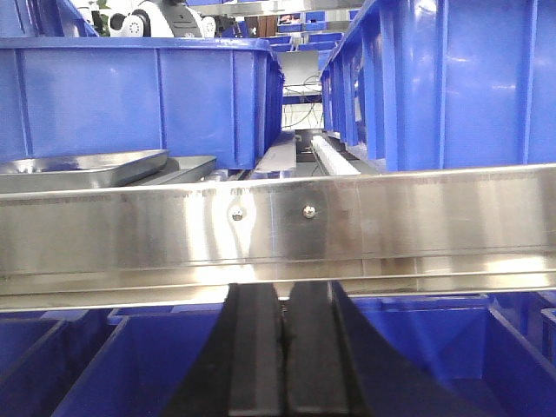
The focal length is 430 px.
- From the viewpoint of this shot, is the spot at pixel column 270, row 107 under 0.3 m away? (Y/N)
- N
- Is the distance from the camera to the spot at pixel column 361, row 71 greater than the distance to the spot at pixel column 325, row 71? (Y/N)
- N
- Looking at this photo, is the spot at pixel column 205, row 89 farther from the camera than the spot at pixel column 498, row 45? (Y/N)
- Y
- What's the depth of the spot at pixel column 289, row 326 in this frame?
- 0.093 m
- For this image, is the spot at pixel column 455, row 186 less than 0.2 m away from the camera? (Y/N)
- N
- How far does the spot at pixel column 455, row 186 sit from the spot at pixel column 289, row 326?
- 0.246 m
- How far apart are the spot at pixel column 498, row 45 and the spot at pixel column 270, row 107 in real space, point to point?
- 0.390 m
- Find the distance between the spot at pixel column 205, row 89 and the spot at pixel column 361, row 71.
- 0.213 m
